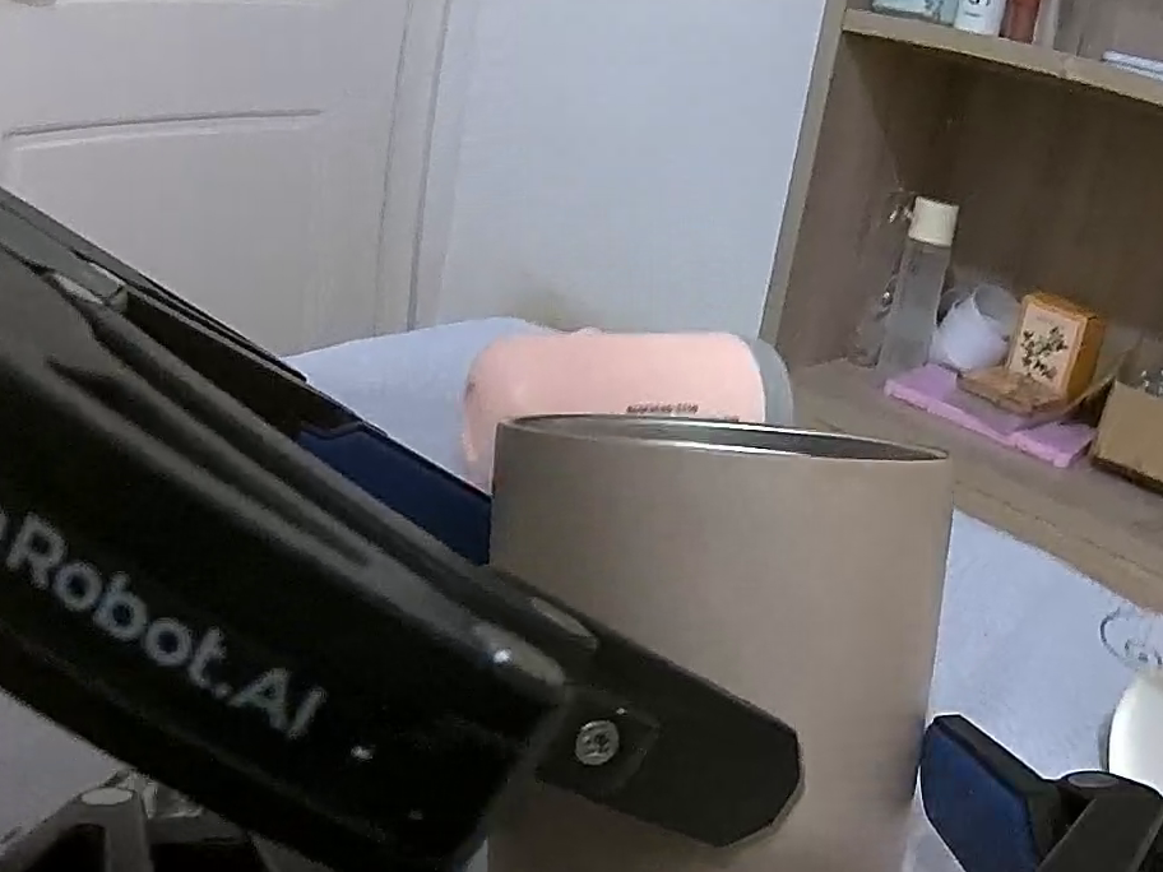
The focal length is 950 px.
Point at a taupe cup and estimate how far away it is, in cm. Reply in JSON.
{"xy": [775, 560], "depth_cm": 10.8}
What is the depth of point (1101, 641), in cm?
32.4
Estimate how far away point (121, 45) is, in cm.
92.9
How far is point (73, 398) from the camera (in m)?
0.046
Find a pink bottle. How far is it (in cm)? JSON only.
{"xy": [670, 376], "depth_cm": 33.5}
